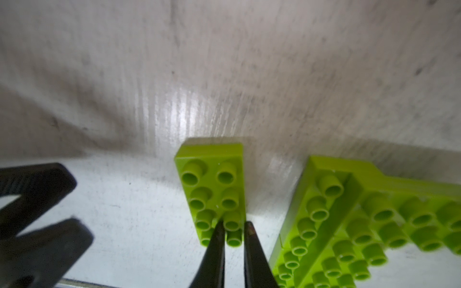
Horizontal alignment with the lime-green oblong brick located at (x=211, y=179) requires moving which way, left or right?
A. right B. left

B.

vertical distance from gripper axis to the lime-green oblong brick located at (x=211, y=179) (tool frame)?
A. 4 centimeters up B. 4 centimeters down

A.

